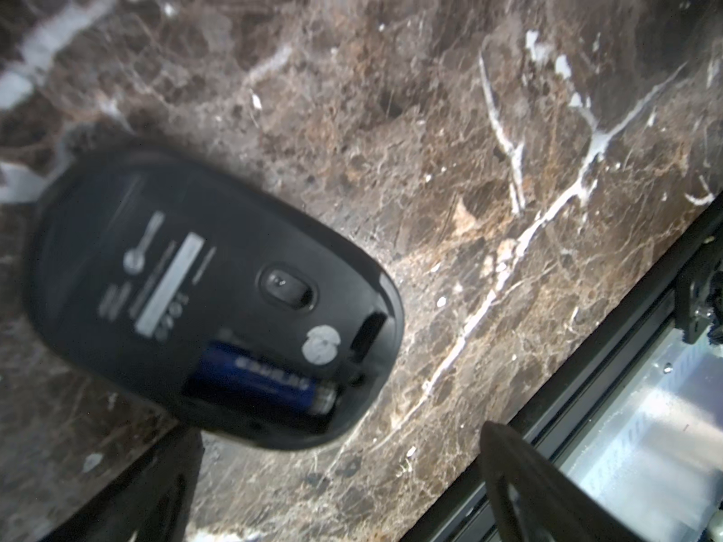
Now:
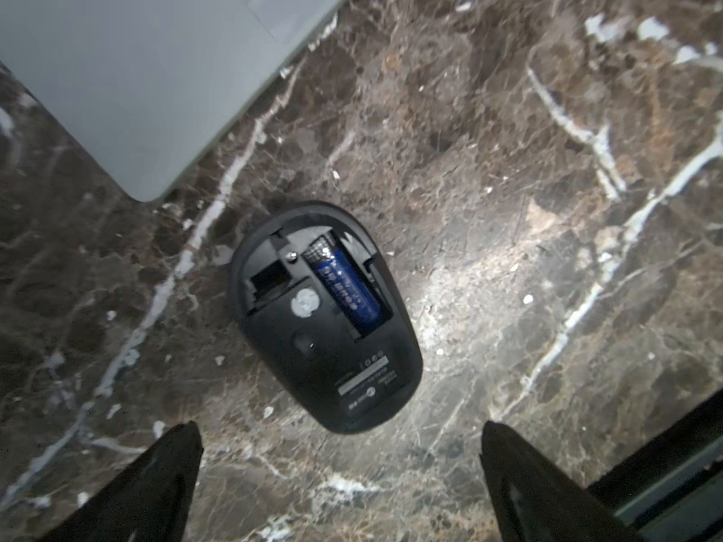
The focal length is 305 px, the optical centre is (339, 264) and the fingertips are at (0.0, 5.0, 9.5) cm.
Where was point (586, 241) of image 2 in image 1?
[491, 250]
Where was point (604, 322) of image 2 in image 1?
[491, 327]
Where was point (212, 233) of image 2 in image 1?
out of view
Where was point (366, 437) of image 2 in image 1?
[251, 472]
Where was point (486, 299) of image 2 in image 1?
[407, 299]
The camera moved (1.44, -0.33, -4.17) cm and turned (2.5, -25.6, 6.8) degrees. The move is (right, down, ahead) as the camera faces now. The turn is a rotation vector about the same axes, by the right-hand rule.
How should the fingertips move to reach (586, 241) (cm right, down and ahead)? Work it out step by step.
Match in image 1: (491, 250)
Lens distortion: small
Without the rotation = (491, 250) rotated by (-2.5, 25.6, -6.8) degrees = (725, 224)
Disparity in x = 725 - 586 = 139 px
Pixels from centre = 725 - 339 = 386 px
Depth = (focal length · move right - pixels from centre · move ahead) / disparity = (305 · 1.44 - 386 · (-4.17)) / 139 = (439.2 - (-1609.62)) / 139 = 2048.82 / 139 = 14.7 cm
Right of the camera = (x - centre x) · depth / focal length = (586 - 339) · 14.7 / 305 = 11.9 cm
Down from the camera = (y - centre y) · depth / focal length = (241 - 264) · 14.7 / 305 = -1.1 cm
From the fingertips = (right, down, depth) - fingertips = (11.9, -1.1, 14.7) - (0.0, 5.0, 9.5) = (11.9, -6.1, 5.2) cm
Between the fingers? no
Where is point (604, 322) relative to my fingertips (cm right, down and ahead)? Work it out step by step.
Match in image 1: (491, 327)
Lens distortion: small
Without the rotation = (491, 327) rotated by (-2.5, 25.6, -6.8) degrees = (747, 336)
Disparity in x = 747 - 604 = 143 px
Pixels from centre = 747 - 339 = 408 px
Depth = (focal length · move right - pixels from centre · move ahead) / disparity = (305 · 1.44 - 408 · (-4.17)) / 143 = (439.2 - (-1701.36)) / 143 = 2140.56 / 143 = 15.0 cm
Right of the camera ≈ 13.1 cm
Down from the camera ≈ 2.7 cm
From the fingertips = (right, down, depth) - fingertips = (13.1, 2.7, 15.0) - (0.0, 5.0, 9.5) = (13.1, -2.3, 5.5) cm
Between the fingers? no
